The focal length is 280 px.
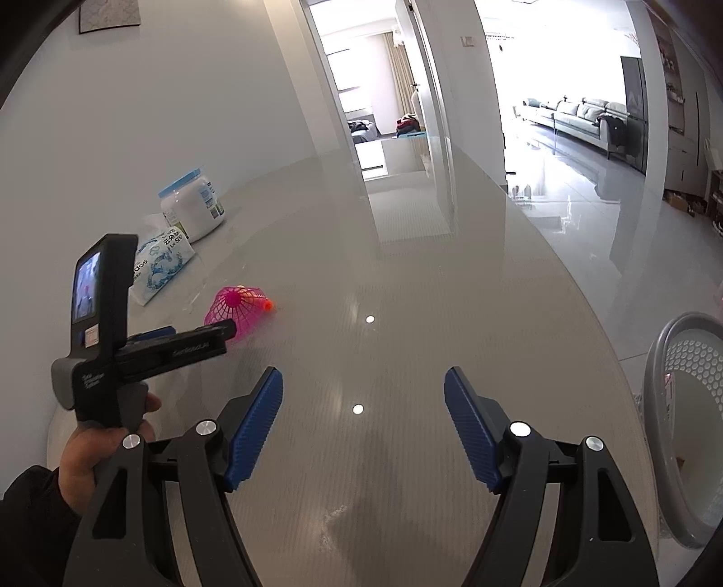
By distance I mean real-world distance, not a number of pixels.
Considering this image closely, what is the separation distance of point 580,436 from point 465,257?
0.659ft

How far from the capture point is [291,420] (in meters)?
0.182

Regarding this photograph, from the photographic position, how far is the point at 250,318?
270mm

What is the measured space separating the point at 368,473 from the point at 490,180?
461 mm

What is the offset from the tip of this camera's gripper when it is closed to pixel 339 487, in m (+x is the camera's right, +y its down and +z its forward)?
(-0.015, 0.070, 0.011)

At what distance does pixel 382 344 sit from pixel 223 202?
0.858 m

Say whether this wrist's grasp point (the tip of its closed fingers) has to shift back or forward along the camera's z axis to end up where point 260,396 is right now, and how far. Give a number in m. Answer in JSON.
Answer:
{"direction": "back", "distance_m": 0.036}

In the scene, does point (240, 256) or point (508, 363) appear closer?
point (508, 363)

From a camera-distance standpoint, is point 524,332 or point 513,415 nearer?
point 513,415

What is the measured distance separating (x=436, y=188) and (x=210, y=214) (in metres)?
0.495

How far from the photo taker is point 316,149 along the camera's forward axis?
1.893 meters

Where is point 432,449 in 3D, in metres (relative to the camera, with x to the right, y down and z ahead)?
(0.041, 0.082, 0.145)

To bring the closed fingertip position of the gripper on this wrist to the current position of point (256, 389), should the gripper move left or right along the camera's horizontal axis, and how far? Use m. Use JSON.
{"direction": "left", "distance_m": 0.041}

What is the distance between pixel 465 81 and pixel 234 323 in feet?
7.010

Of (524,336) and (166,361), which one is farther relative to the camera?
(524,336)

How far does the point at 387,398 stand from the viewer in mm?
178

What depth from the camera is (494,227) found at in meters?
0.295

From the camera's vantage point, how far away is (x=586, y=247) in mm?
1245

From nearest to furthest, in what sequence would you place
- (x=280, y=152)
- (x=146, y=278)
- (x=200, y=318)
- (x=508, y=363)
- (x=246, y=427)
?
(x=246, y=427) → (x=508, y=363) → (x=200, y=318) → (x=146, y=278) → (x=280, y=152)

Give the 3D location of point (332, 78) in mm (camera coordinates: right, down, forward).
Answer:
(-232, -1761, 1574)

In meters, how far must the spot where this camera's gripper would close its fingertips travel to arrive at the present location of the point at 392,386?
0.061

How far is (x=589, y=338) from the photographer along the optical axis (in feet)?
0.523

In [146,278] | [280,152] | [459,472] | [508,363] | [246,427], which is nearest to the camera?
[246,427]

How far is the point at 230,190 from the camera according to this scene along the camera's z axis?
0.951 meters

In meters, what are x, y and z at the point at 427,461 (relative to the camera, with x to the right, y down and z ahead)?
(0.037, 0.088, 0.140)

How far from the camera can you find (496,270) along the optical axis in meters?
0.240

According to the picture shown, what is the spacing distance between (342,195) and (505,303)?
0.390 m
